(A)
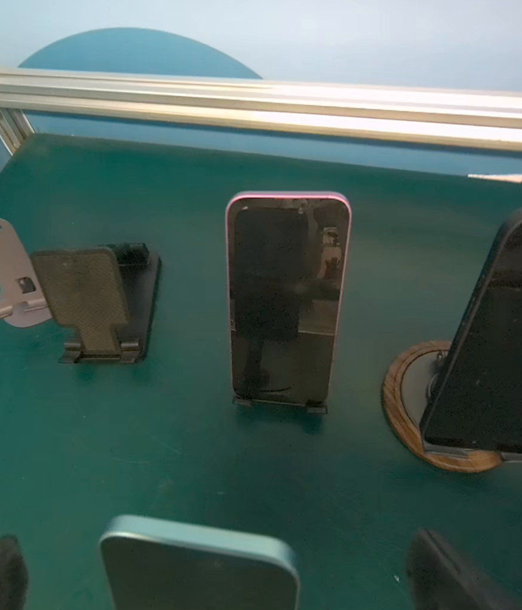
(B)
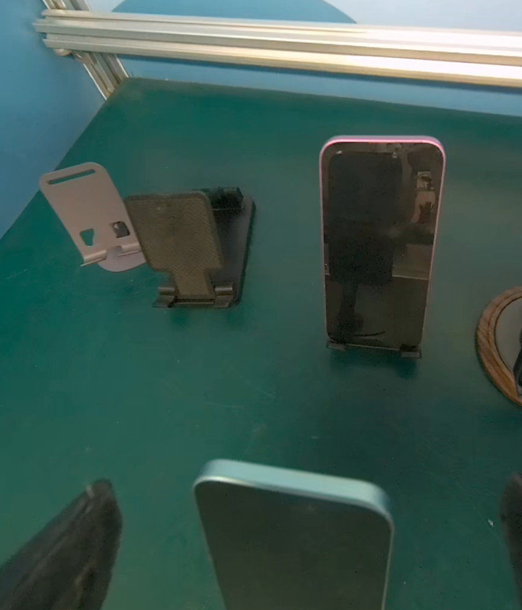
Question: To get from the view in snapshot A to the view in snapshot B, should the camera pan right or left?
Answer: Left.

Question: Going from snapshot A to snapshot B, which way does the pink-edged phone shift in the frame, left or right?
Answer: Right.

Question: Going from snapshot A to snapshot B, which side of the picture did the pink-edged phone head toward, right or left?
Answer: Right.

